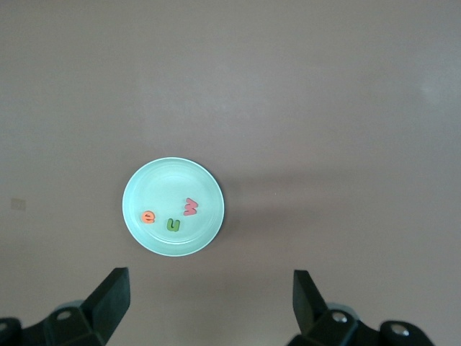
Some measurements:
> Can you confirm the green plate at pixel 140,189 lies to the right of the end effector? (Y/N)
N
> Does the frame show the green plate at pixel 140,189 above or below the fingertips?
above
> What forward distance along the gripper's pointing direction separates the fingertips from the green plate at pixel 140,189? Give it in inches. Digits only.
15.6
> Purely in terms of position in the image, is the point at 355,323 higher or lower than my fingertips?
lower
